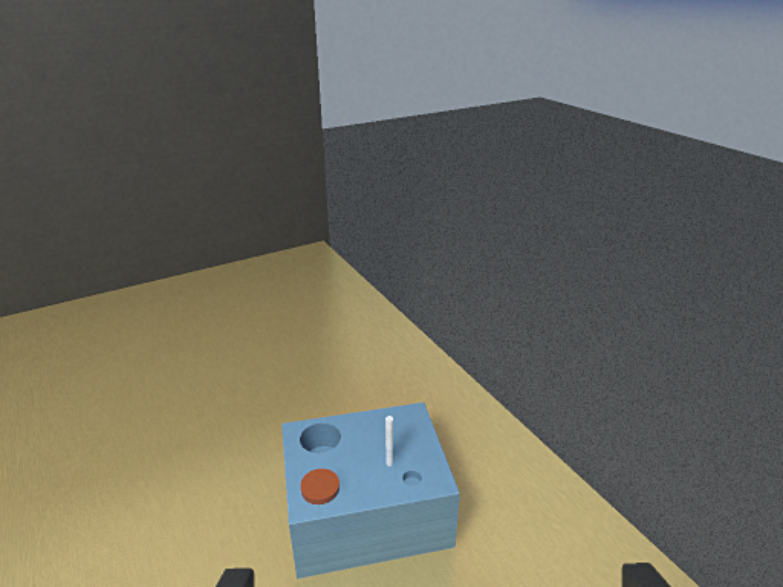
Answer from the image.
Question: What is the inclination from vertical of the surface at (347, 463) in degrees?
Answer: 90

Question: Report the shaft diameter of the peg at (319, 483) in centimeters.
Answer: 3

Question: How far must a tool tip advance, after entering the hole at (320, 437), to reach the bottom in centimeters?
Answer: 3

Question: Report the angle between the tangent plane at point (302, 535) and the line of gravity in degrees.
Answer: 0

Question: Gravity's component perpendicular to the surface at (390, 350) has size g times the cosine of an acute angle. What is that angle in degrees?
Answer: 0

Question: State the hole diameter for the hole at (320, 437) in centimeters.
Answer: 4

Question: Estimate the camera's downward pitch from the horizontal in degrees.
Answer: 31

